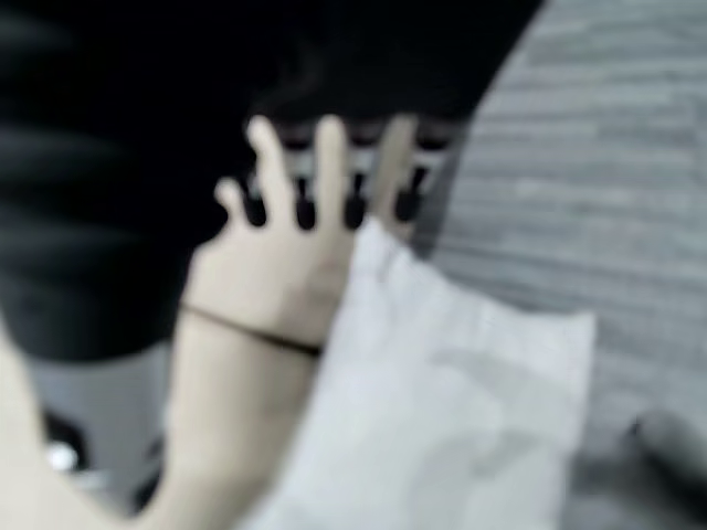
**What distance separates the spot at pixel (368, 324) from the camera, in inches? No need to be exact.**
17 in, roughly.

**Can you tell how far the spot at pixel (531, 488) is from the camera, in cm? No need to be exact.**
Approximately 43 cm.

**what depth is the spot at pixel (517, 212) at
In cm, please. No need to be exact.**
Depth: 66 cm.

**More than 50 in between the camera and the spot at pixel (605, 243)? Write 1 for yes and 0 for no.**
0

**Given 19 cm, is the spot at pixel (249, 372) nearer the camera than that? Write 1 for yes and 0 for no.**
0

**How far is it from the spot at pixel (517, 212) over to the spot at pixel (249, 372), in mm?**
Roughly 559 mm in a straight line.

